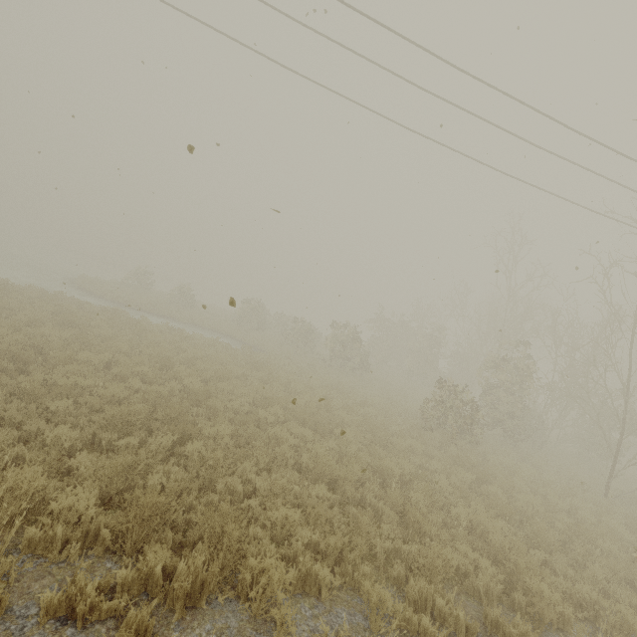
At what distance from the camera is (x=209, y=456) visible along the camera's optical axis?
6.47 meters

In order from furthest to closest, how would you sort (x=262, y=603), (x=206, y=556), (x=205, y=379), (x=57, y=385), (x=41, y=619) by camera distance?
1. (x=205, y=379)
2. (x=57, y=385)
3. (x=206, y=556)
4. (x=262, y=603)
5. (x=41, y=619)

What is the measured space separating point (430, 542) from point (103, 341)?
12.8 m

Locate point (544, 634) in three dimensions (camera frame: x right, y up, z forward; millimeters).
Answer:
(3544, -4945, 4984)

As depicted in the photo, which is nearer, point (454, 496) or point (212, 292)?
point (454, 496)

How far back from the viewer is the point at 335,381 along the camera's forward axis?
17078 millimetres

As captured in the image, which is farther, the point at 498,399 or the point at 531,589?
the point at 498,399

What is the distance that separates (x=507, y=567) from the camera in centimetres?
633

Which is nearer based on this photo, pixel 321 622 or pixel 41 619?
pixel 41 619

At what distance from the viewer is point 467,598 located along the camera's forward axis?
536cm

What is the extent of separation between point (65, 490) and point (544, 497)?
13411mm

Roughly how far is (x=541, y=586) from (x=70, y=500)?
7.50 m

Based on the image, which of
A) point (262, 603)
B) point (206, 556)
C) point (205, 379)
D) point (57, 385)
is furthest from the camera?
point (205, 379)

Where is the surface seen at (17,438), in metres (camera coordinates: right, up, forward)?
(-4.99, -1.99, 5.28)

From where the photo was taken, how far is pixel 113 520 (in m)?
4.38

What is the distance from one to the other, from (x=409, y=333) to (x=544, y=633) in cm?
2905

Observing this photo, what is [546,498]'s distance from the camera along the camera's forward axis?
10422mm

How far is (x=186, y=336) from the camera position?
16094mm

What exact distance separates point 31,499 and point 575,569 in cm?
1075

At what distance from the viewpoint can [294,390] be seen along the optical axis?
13.5m

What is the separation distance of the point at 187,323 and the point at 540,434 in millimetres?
23530

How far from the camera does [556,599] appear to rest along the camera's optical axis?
533cm
